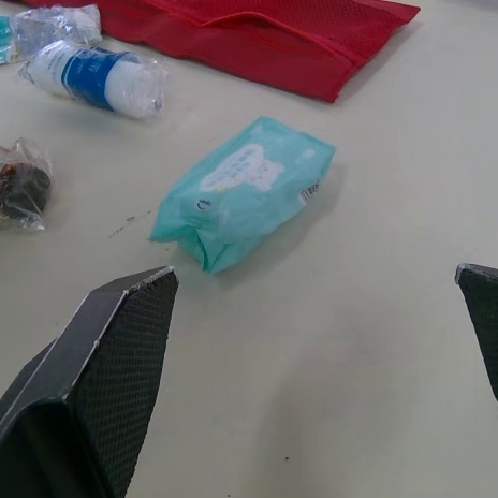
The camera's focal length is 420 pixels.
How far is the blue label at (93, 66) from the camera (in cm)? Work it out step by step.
Actual size: about 3.3 cm
Endpoints: (85, 100), (99, 48)
Size in pixels = sqrt((99 - 85)^2 + (100 - 48)^2) = 54 px
Depth = focal length * actual size / size in pixels = 420 * 3.3 / 54 = 25.7 cm
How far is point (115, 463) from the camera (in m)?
0.065
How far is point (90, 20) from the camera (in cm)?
33.3
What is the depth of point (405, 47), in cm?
35.9
